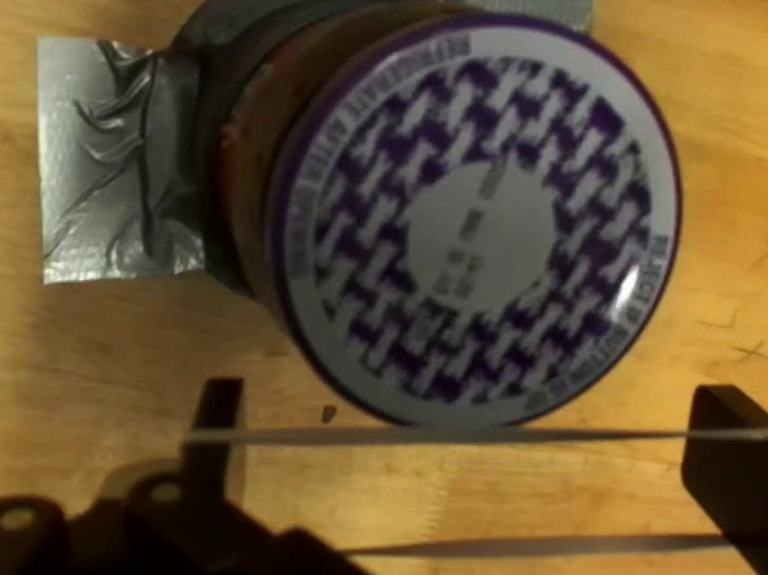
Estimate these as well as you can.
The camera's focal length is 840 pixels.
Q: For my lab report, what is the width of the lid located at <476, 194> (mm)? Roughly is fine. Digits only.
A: 67
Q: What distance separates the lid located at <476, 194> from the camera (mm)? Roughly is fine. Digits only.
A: 130
